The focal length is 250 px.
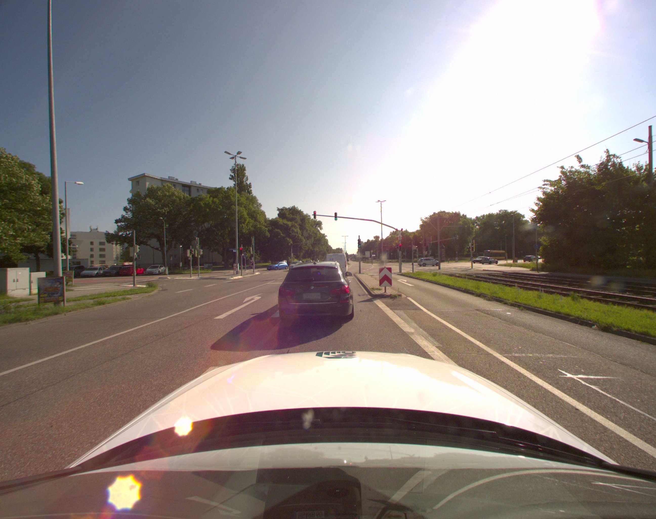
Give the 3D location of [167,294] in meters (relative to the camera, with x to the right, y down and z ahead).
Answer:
(-8.72, 1.89, 12.96)

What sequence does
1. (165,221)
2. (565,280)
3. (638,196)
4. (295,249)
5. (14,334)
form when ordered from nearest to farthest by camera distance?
(14,334) < (565,280) < (638,196) < (165,221) < (295,249)

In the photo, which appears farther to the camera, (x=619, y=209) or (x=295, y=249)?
(x=295, y=249)

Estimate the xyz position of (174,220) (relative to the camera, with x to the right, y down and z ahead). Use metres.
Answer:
(-30.82, -7.25, 47.80)

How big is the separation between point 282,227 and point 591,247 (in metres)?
50.6

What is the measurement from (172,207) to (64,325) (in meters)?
53.9

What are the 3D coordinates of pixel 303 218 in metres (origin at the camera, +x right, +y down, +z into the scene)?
(-8.04, -10.55, 66.75)

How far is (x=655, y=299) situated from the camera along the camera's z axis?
864 centimetres

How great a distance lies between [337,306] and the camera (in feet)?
17.5

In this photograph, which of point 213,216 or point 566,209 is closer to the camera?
point 566,209

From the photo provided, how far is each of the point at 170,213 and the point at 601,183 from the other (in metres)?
62.7

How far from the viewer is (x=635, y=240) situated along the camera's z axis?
19.2 meters

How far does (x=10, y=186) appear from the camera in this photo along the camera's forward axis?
763 inches

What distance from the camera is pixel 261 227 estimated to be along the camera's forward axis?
174 feet

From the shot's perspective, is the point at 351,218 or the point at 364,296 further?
the point at 351,218

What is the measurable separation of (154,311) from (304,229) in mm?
58508

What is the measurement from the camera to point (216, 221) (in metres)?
56.1

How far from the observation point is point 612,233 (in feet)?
66.5

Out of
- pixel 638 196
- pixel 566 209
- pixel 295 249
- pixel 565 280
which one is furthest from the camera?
pixel 295 249

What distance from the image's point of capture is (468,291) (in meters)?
11.0

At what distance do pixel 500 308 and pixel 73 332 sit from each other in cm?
1141

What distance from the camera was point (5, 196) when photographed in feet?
60.1

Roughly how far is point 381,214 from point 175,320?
170ft
